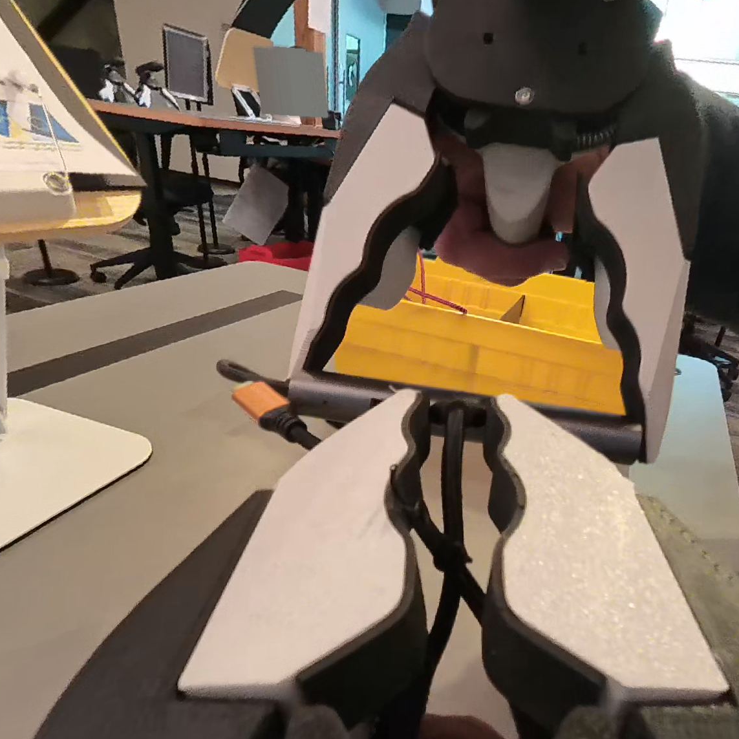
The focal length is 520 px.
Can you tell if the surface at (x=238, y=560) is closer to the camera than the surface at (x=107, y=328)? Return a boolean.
true
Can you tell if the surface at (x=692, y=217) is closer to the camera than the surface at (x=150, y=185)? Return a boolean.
true
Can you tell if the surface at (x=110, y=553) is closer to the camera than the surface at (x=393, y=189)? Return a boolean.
false
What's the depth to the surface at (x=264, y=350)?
23.8 in
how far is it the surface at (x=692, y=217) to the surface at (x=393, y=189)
3.7 in
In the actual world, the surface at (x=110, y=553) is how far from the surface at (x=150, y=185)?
99.3 in
